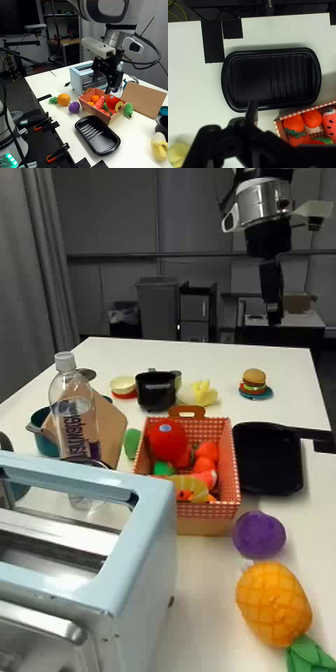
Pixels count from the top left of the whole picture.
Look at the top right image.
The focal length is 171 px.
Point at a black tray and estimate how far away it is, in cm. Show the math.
Pixel: (271, 79)
Edge pixels: (221, 83), (321, 74)
Size in the image = sqrt((321 - 221)^2 + (83 - 74)^2) = 100 px
Real size ≈ 26.2 cm
Depth = focal length * real size / size in the image = 171 * 26.2 / 100 = 44.8 cm
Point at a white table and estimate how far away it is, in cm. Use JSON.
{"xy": [173, 58], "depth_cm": 42.6}
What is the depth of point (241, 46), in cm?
44.5
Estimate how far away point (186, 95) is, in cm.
44.1
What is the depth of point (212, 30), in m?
0.43
